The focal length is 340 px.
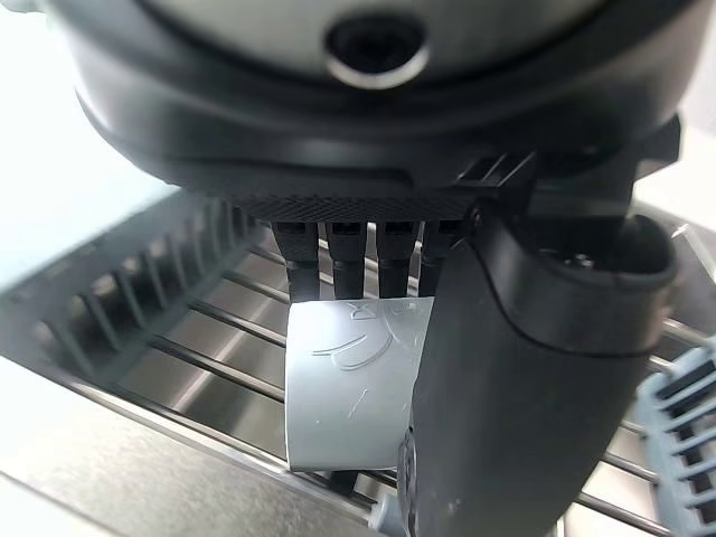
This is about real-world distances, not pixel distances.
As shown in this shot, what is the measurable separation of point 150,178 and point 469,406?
0.541 feet

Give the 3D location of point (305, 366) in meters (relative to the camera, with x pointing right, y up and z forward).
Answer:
(-0.021, -0.026, 0.105)

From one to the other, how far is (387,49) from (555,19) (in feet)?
0.069

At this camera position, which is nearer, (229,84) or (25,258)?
(229,84)

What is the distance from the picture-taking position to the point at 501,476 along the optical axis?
0.201ft

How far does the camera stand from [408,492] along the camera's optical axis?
85 millimetres

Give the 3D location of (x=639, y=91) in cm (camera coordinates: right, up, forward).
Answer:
(3.7, 2.7, 4.7)

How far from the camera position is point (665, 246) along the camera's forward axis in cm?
5.4

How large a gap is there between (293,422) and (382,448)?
27mm

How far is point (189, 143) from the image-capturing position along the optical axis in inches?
2.05

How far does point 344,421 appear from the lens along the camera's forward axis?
0.324 feet

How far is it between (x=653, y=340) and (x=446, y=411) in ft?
0.118

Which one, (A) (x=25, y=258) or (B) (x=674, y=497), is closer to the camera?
(A) (x=25, y=258)

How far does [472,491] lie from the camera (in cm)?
6.4

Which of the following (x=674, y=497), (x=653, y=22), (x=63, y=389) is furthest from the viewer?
(x=674, y=497)

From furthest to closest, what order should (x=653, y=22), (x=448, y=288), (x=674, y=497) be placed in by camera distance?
1. (x=674, y=497)
2. (x=448, y=288)
3. (x=653, y=22)

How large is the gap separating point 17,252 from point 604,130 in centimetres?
16.1

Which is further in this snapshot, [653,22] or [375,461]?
[375,461]

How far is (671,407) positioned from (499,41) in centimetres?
27.3

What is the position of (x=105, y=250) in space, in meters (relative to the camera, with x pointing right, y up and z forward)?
(-0.104, 0.013, 0.131)

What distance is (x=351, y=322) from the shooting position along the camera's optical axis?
112mm

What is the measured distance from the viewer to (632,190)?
5.5cm

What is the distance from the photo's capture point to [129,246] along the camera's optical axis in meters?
0.141
